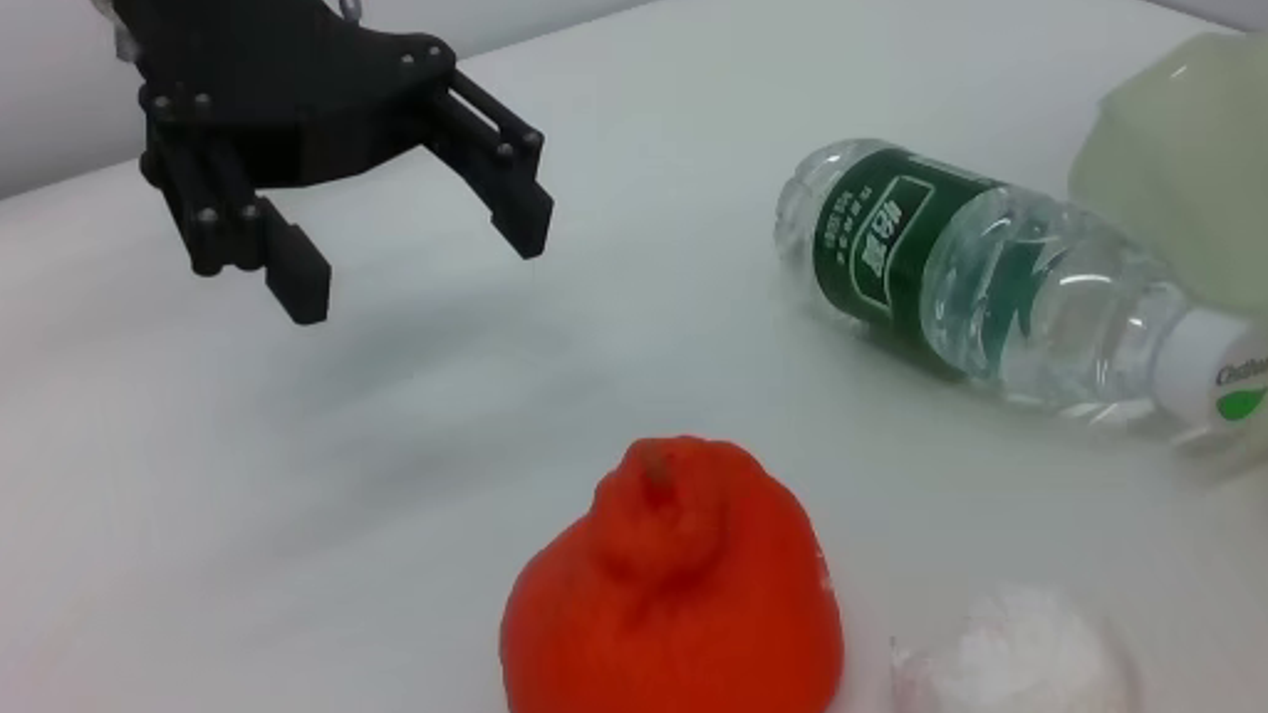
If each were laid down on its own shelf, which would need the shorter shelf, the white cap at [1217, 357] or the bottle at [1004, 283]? the white cap
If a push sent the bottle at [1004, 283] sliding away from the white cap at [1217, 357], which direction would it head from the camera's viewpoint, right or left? left
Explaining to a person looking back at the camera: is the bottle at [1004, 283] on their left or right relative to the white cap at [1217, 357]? right
